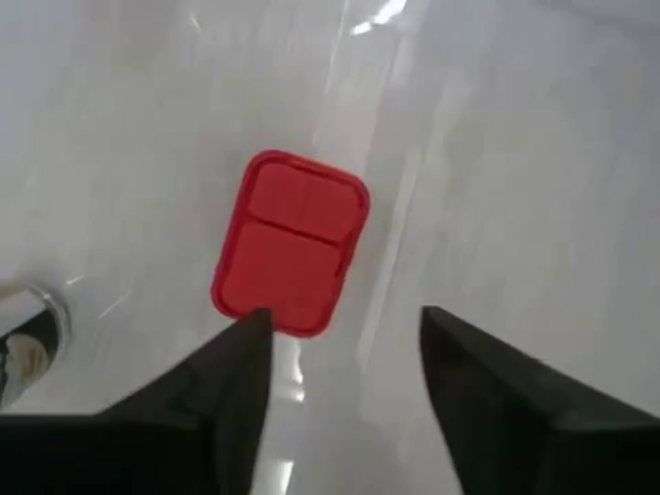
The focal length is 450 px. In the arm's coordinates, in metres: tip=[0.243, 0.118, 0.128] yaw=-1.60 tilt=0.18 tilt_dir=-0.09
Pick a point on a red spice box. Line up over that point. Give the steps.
Red spice box: at (288, 245)
Where the gripper would land: (335, 271)
Gap right in the image ≈ -0.018 m
Gap up in the image ≈ 0.010 m
Image right, in the arm's axes = (cos(yaw), sin(yaw)) = (cos(-1.60), sin(-1.60)) = (-0.029, -1.000)
Image up, in the arm's axes = (-sin(yaw), cos(yaw)) = (1.000, -0.029)
Move = gap right * image right + gap up * image up = -0.018 * (-0.029, -1.000) + 0.010 * (1.000, -0.029) = (0.011, 0.018) m
New position = tip + move = (0.243, 0.118) + (0.011, 0.018) = (0.254, 0.136) m
Distance to move = sqrt(0.011^2 + 0.018^2) = 0.021 m
Lined up to begin with (within 0.02 m)? 0.021 >= 0.02, so no
